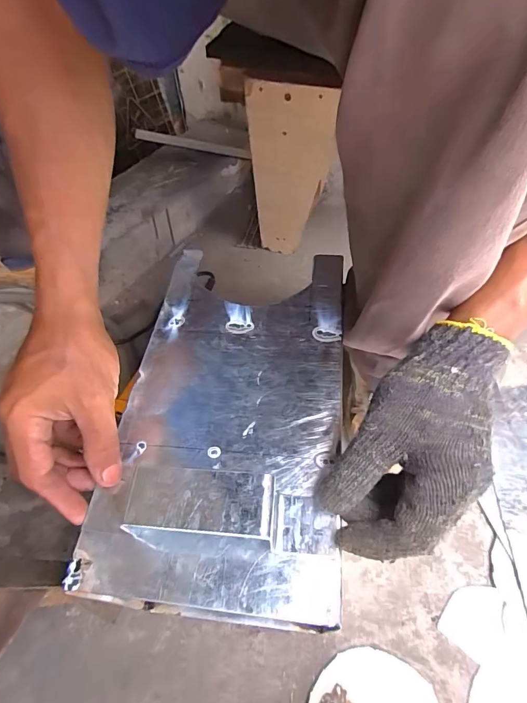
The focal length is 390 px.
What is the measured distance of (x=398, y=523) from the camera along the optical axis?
0.224 m

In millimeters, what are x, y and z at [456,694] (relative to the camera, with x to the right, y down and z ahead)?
(175, 310, 329)

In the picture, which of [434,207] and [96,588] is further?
[96,588]

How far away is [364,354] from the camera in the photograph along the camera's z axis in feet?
1.312

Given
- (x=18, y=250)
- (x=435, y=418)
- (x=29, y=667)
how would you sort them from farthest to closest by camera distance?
1. (x=18, y=250)
2. (x=29, y=667)
3. (x=435, y=418)

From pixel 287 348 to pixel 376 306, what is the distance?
108mm

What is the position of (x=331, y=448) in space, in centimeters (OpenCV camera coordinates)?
(5.2, 7.5, 29.3)

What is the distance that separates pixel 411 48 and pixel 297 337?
235 mm

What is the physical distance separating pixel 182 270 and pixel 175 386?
0.150m

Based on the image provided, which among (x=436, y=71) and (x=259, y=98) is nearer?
(x=436, y=71)

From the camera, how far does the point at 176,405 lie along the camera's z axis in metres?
0.317

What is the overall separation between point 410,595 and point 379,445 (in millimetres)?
253

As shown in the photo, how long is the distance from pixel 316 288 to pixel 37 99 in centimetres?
26.3

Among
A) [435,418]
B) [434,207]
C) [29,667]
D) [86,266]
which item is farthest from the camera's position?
[29,667]

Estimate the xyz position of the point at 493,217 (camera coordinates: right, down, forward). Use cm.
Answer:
(9.3, -5.3, 16.3)

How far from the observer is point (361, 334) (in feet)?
1.033

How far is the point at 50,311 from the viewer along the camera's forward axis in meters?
0.260

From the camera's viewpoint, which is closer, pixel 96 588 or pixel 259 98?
pixel 96 588

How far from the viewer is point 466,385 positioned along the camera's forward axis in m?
0.237

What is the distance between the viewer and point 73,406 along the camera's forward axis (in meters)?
0.253

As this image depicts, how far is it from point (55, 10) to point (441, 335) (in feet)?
1.071

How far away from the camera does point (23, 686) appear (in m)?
0.330

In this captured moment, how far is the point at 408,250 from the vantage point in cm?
20.8
